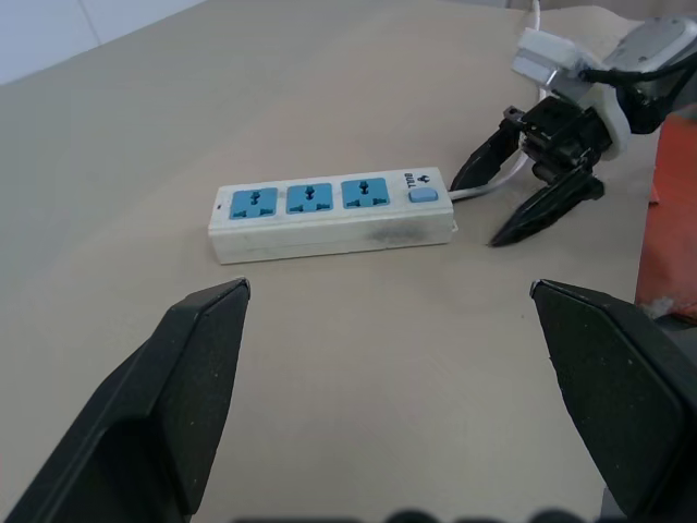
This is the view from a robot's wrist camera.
**Question:** what depth is the spot at pixel column 169, row 493 at
Reply in plain English.
**Answer:** Roughly 6.7 cm.

**Question:** What distance is the spot at pixel column 615, row 496 from the camera at? Reply in plain English.
**Answer:** I'd estimate 7.1 cm.

**Question:** dist the spot at pixel column 183, row 487 to the spot at pixel column 615, row 496? Reply in plain English.
**Answer:** They're about 7.1 cm apart.

**Question:** Is the spot at pixel column 399, row 272 in front of the spot at pixel column 183, row 487, as seen from the camera? (yes/no)
**Answer:** no

**Question:** Is the spot at pixel column 587, row 84 more in the foreground than the spot at pixel column 243, row 89? (yes/no)
**Answer:** yes

**Question:** Estimate the camera's range to the spot at pixel column 105, row 23. Reply in plain English.
**Answer:** 65.2 cm or so.

